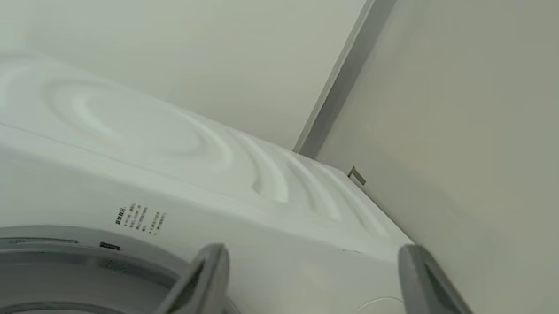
What is the distance between the camera and pixel (151, 182)? Answer: 17 inches.
So which is further, pixel (115, 90) or pixel (338, 141)? Answer: Pixel (338, 141).
Pixel (156, 172) is how far from the camera? Answer: 19 inches.
how far away is pixel (17, 233) from the camera in this shot Answer: 16 inches.
Which is nearest the camera out of pixel (312, 80) and pixel (149, 302)? Answer: Pixel (149, 302).
Report the point-to-point distance between pixel (151, 182) and pixel (17, 233). Answer: 5 inches.
